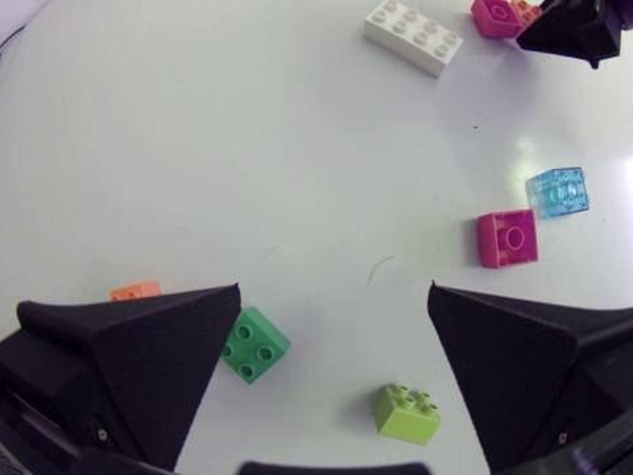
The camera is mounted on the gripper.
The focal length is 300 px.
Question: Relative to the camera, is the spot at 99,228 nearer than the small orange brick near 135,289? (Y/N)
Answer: N.

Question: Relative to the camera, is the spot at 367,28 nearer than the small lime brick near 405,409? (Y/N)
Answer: N.

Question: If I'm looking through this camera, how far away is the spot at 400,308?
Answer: The spot at 400,308 sits about 16.7 centimeters away.

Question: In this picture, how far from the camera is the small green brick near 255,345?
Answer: I'd estimate 15.2 centimeters.

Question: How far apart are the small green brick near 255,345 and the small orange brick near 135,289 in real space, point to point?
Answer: Just about 8.1 centimeters.

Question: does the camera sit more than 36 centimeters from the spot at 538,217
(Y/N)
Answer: N.

